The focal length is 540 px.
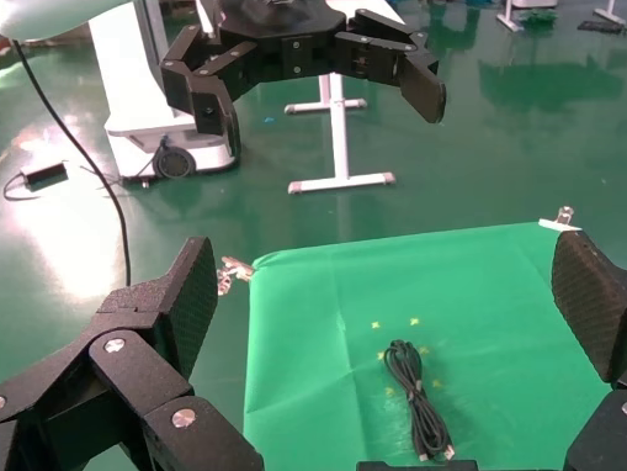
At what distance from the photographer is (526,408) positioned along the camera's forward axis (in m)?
0.665

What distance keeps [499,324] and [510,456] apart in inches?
8.72

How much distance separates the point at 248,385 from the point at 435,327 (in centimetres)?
28.5

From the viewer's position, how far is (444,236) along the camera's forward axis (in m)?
0.990

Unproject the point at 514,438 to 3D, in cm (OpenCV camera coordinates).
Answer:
(24.2, 24.4, 63.5)

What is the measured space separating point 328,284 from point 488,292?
26.2cm

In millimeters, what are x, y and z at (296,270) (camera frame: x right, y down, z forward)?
(-28, 60, 938)

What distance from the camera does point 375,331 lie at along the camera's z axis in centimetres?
80.5

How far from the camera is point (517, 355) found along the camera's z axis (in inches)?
29.10

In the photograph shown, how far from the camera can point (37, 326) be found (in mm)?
935

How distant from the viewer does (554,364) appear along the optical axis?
2.357ft

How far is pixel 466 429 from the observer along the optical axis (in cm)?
65.1

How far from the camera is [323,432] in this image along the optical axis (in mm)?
668

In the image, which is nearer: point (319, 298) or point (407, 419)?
point (407, 419)

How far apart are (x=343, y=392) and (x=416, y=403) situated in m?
0.101

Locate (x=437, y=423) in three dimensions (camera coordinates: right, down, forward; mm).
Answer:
(152, 228, 649)

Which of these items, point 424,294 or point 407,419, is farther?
point 424,294

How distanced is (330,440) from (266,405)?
101mm

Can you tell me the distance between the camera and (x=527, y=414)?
658 mm

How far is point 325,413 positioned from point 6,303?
645 mm
